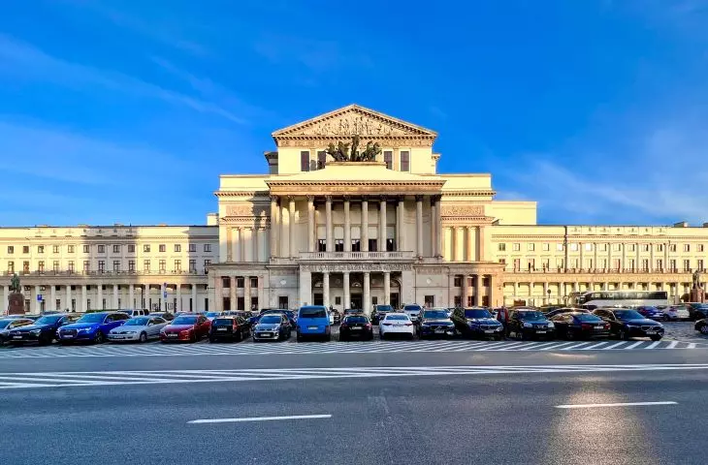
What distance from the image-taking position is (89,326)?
85.4 ft

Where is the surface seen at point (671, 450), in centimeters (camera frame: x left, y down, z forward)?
(-438, 302, 726)

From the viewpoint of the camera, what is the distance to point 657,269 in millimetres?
78312

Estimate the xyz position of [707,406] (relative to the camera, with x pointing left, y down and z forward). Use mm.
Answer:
(-6738, 3318, 10039)

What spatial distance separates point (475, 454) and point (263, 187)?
6399 centimetres

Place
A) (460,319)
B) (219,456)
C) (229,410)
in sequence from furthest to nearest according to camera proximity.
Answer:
(460,319) → (229,410) → (219,456)

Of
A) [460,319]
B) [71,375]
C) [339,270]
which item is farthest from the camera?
[339,270]

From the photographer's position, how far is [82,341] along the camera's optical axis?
26.1 m

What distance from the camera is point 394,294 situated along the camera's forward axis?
62406 millimetres

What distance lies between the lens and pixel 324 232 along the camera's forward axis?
66000 millimetres

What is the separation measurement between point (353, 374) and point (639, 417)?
23.0ft

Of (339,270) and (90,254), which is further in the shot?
(90,254)

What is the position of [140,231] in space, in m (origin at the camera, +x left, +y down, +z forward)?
(31.37, -0.21, 77.25)

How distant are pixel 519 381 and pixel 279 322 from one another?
16.1 m

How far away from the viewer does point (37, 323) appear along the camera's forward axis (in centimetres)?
2780

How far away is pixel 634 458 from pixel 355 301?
56.6 meters

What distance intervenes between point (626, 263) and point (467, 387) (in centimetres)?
7679

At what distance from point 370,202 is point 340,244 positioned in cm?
651

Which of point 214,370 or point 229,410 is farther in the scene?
point 214,370

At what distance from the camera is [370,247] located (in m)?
66.6

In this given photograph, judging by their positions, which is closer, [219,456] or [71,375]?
[219,456]

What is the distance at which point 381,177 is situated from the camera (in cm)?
6291

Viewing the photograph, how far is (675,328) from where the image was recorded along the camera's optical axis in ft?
122
